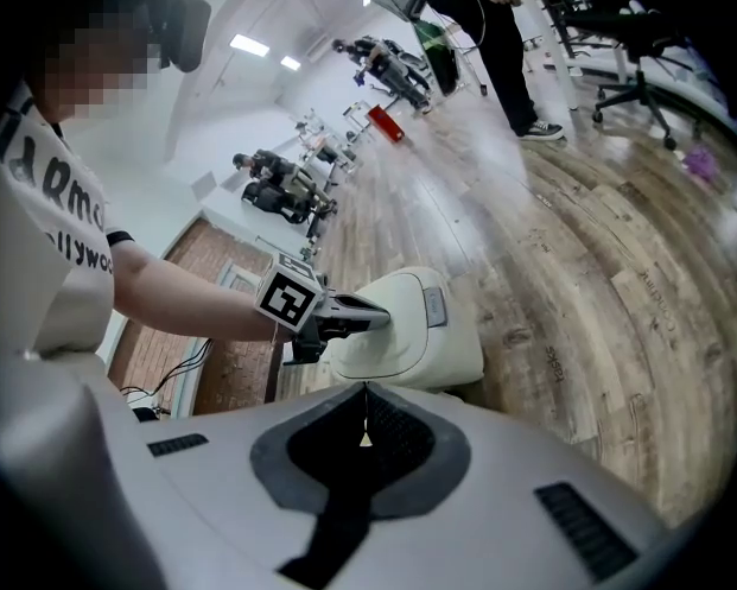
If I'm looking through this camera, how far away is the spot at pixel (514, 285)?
~1.7 feet
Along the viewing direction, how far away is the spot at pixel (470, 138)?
~3.1 feet
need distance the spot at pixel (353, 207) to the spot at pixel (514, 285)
~6.1 feet
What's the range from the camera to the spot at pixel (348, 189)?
~8.1 feet
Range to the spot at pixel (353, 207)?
~6.4 feet
